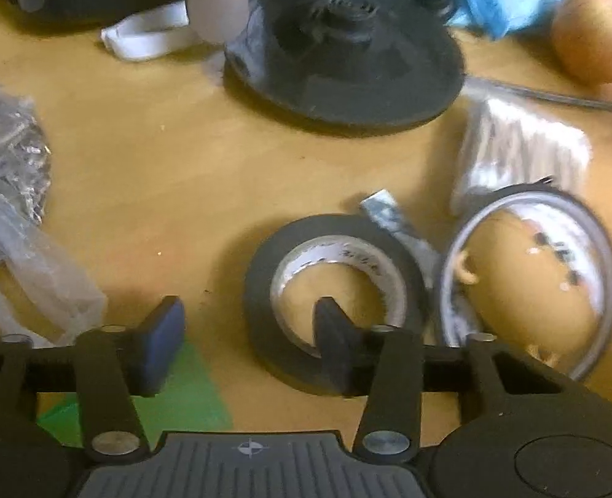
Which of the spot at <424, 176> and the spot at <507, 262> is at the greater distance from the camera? The spot at <424, 176>
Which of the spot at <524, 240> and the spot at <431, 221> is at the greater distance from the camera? The spot at <431, 221>
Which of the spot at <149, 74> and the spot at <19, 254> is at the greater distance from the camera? The spot at <149, 74>
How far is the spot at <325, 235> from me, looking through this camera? Approx. 17.3cm
